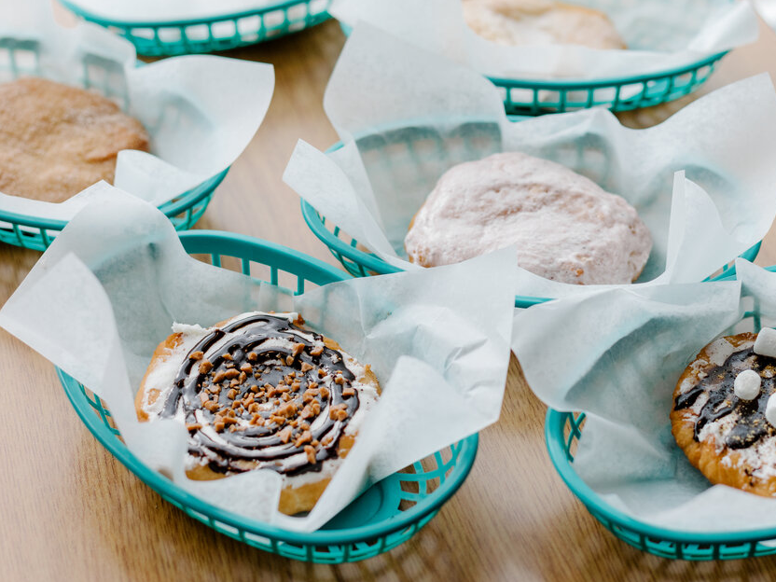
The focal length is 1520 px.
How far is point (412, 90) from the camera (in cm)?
84.8
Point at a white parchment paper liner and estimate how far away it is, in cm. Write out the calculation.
Pixel: (367, 318)
Endpoints: (8, 300), (501, 385)
Span in the image = √((501 − 8)² + (385 − 300)²) = 500 px
Actual span ≈ 22.2 cm
Depth = focal length × actual span ÷ span in the image = 1520 × 22.2 ÷ 500 = 67.5 cm
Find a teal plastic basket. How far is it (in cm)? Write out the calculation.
Pixel: (427, 160)
Endpoints: (299, 201), (760, 242)
Span in the image = √((760 − 299)² + (242 − 201)²) = 463 px
Actual span ≈ 25.6 cm
Depth = focal length × actual span ÷ span in the image = 1520 × 25.6 ÷ 463 = 84.0 cm
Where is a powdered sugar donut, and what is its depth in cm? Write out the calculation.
Pixel: (529, 221)
Endpoints: (424, 205), (650, 239)
Span in the image = √((650 − 424)² + (239 − 205)²) = 229 px
Actual span ≈ 11.9 cm
Depth = focal length × actual span ÷ span in the image = 1520 × 11.9 ÷ 229 = 79.0 cm
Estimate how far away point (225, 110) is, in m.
0.85
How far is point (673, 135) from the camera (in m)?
0.83
